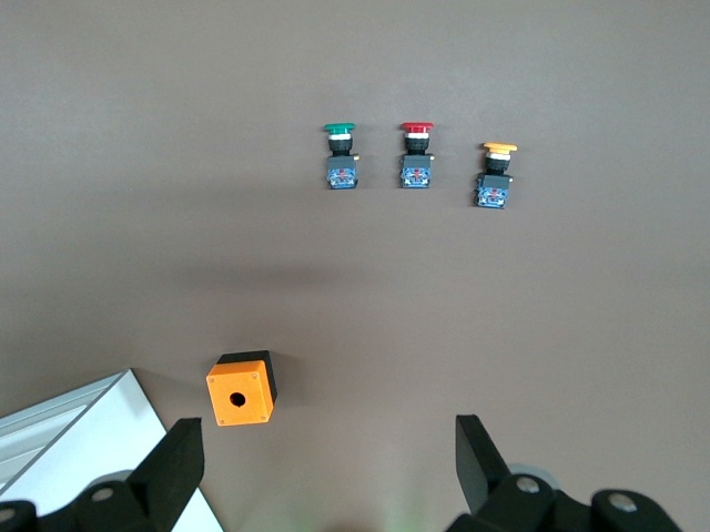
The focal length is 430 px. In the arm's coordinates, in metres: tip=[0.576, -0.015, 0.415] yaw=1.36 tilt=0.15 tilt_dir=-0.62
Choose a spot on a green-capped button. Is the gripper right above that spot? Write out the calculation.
Green-capped button: at (341, 155)
Spot straight below the gripper: (365, 233)
Gap right in the picture ≈ -0.027 m
Gap up in the picture ≈ 0.099 m
Picture right, in the arm's axes = (cos(yaw), sin(yaw)) = (cos(1.36), sin(1.36)) = (0.209, 0.978)
Picture up, in the arm's axes = (-sin(yaw), cos(yaw)) = (-0.978, 0.209)
Move = gap right × picture right + gap up × picture up = -0.027 × (0.209, 0.978) + 0.099 × (-0.978, 0.209) = (-0.102, -0.006) m
Target = tip + move = (0.576, -0.015) + (-0.102, -0.006) = (0.474, -0.021) m
Distance to move = √((-0.102)² + (-0.006)²) = 0.102 m
Lined up (within 0.02 m)? 0.102 ≥ 0.02, so no
